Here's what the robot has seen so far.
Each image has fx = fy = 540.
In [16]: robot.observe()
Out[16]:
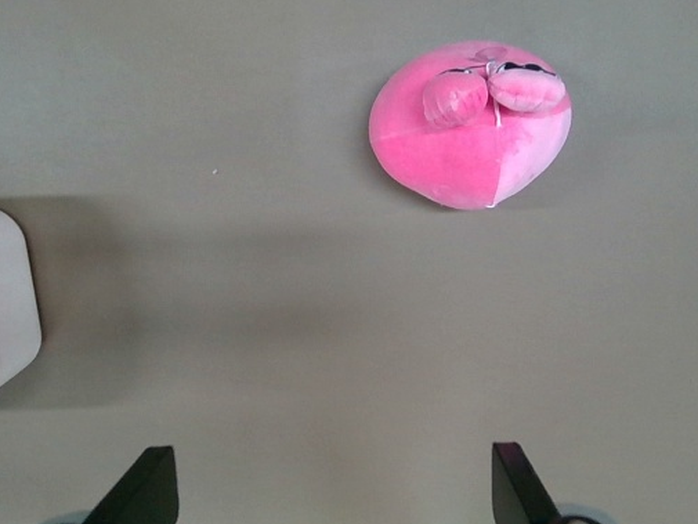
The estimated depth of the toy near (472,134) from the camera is 437 mm.
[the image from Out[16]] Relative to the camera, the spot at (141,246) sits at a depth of 624 mm.
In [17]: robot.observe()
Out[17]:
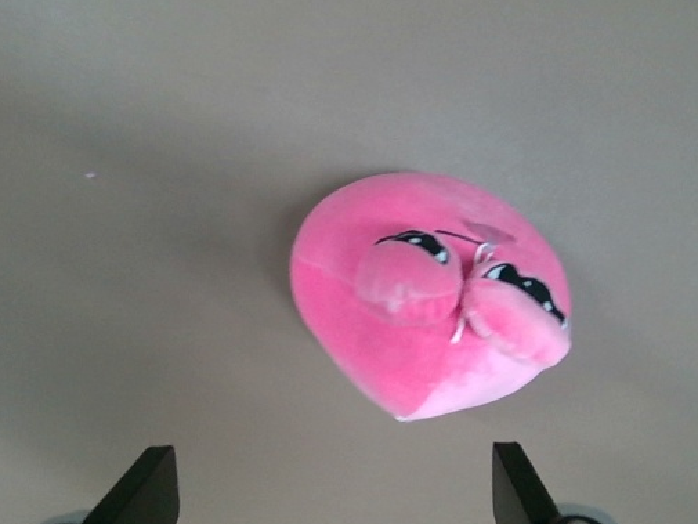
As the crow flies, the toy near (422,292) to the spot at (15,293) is 376 mm.
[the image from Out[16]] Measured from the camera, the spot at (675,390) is 628 mm away.
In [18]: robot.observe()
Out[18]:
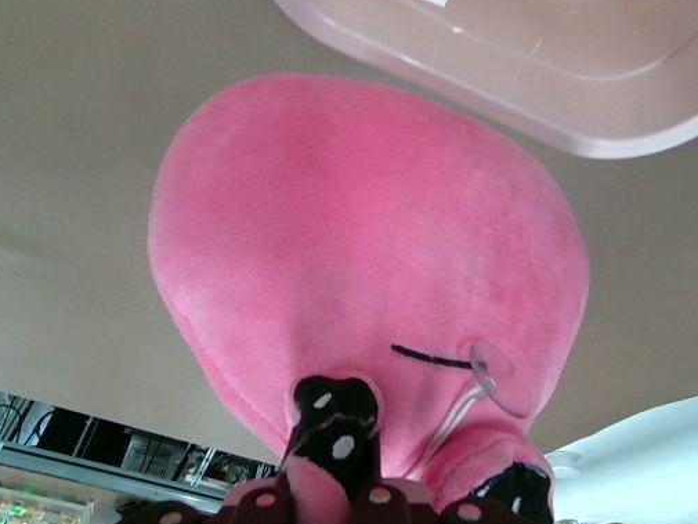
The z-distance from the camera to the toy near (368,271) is 189 mm.
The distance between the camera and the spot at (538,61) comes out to 317 mm.
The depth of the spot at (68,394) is 1007 mm.
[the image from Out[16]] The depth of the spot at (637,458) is 650 mm.
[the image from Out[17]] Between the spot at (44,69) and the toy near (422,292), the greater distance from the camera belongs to the spot at (44,69).
